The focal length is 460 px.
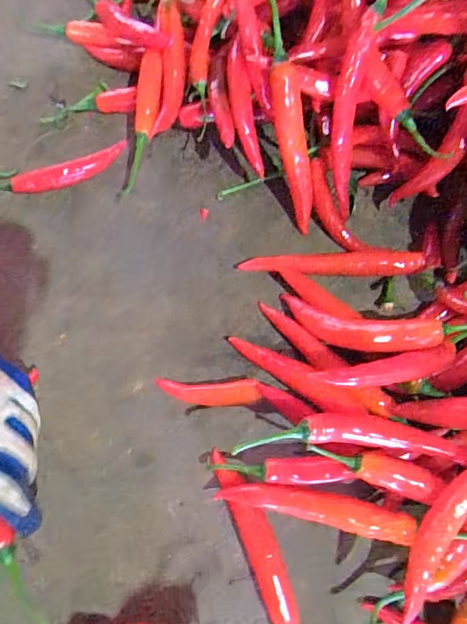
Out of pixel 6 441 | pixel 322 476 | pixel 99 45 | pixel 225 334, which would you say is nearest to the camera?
pixel 6 441

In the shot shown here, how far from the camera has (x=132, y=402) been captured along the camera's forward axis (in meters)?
0.365

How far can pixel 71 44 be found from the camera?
0.442 m

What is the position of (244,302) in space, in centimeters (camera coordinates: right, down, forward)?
(0.9, -0.8, 38.6)

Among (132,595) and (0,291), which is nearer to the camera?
(132,595)

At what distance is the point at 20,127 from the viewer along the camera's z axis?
42.3 centimetres

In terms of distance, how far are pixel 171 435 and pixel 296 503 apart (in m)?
0.106

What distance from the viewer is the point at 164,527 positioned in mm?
342

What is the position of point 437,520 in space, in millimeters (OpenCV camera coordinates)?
(128, 131, 290)

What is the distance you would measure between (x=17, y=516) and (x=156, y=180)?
282mm

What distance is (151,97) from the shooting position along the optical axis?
41.0 centimetres

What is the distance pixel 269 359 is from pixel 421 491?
13.6 cm

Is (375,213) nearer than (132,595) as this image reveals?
No

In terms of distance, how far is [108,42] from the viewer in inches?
17.03

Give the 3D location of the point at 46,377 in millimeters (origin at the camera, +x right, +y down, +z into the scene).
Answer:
(-150, 53, 371)

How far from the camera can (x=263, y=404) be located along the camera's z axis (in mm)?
360

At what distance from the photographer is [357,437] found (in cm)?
30.3

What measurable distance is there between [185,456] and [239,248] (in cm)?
17.6

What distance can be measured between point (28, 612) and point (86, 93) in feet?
1.395

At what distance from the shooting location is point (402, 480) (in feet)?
0.984

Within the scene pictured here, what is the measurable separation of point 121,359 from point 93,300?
0.057 meters

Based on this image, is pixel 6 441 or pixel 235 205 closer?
pixel 6 441

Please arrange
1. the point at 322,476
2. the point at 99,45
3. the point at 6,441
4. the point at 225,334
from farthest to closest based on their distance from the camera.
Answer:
the point at 99,45 → the point at 225,334 → the point at 322,476 → the point at 6,441
